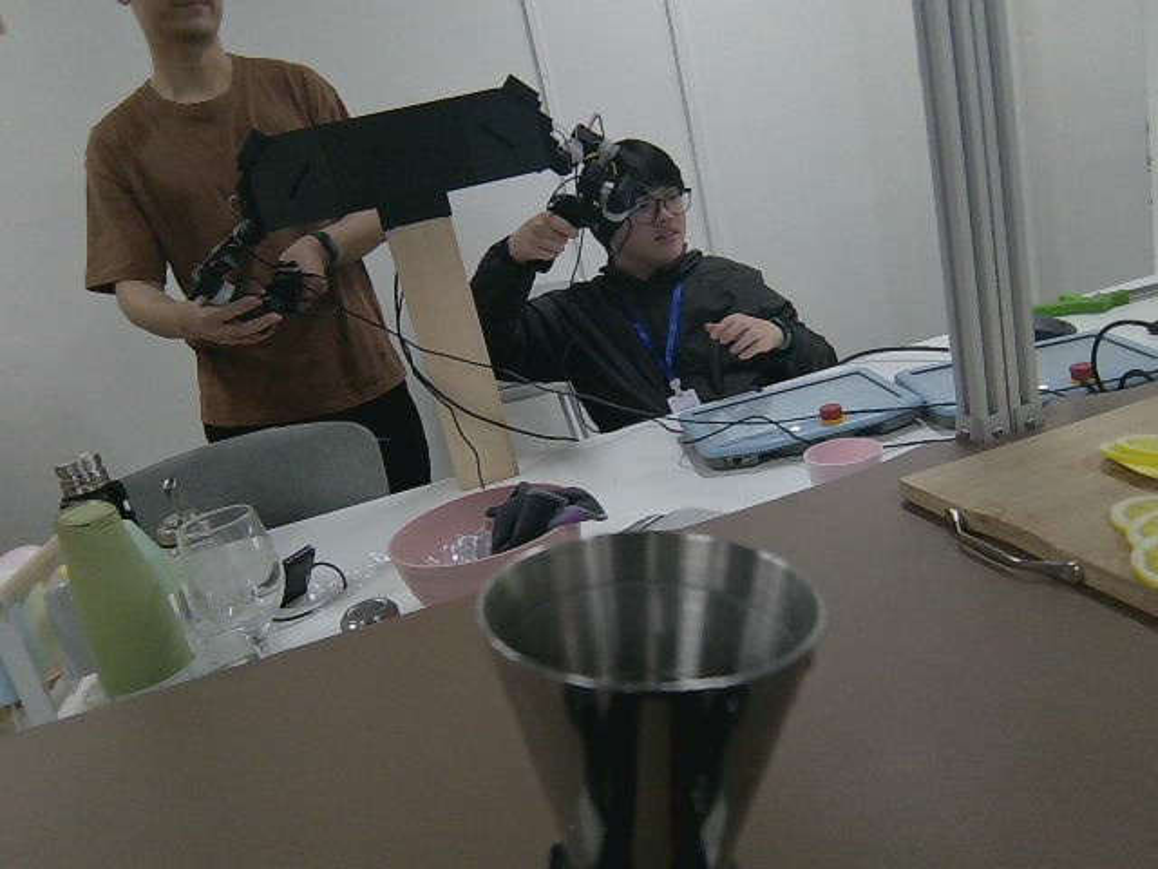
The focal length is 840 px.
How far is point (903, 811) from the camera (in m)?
0.363
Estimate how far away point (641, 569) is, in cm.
18.1
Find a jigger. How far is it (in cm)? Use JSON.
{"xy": [654, 652], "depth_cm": 17.8}
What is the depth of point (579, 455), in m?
1.318
